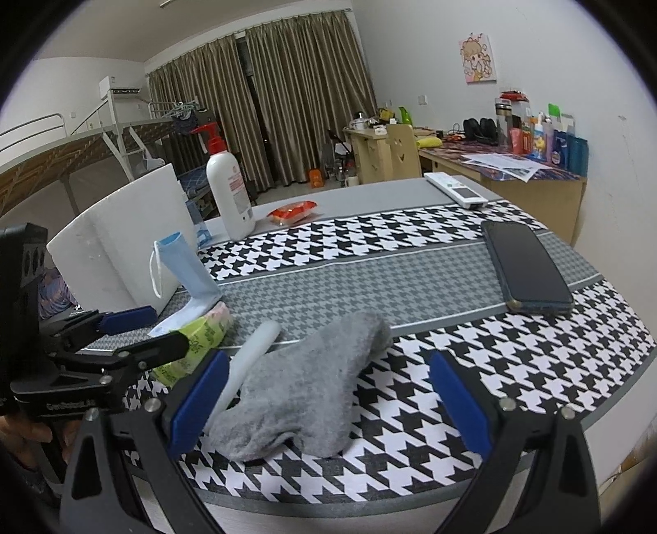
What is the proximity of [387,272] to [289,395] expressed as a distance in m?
0.16

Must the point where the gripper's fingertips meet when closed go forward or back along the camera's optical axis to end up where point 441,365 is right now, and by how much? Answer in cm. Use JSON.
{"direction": "back", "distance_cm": 3.3}

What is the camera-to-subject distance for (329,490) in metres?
0.10

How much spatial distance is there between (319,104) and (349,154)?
3.517 ft

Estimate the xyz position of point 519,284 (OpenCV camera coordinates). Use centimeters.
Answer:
(16.9, 0.4, 17.7)

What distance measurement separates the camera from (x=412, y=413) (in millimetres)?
132

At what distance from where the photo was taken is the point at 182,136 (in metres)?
2.96

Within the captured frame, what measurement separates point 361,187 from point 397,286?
1.070ft

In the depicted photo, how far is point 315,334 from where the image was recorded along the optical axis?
15.2cm

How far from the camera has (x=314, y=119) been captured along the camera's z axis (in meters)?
3.09

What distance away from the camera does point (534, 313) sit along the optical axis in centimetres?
16.2

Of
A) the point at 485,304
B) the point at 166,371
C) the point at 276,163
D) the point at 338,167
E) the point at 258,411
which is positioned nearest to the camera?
the point at 258,411

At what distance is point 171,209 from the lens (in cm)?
29.8

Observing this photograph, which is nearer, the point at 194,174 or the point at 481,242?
the point at 481,242

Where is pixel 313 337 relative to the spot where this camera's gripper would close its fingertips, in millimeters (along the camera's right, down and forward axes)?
(-10, -1, 22)

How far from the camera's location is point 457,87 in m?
1.09

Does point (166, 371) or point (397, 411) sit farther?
point (166, 371)

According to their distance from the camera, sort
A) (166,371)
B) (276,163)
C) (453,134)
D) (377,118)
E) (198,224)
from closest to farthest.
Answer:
(166,371)
(198,224)
(453,134)
(377,118)
(276,163)

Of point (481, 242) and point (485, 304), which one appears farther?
point (481, 242)

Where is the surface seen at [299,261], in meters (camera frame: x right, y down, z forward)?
(-0.034, -0.021, 0.296)

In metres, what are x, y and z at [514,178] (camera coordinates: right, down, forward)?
(0.471, -0.258, 0.472)

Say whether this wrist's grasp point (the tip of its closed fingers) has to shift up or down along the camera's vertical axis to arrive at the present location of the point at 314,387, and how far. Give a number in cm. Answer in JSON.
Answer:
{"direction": "down", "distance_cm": 2.8}

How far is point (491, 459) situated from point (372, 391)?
0.366 feet

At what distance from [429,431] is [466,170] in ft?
2.21

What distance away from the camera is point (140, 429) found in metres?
0.05

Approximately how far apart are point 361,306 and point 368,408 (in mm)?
96

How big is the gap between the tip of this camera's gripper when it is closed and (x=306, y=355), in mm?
27
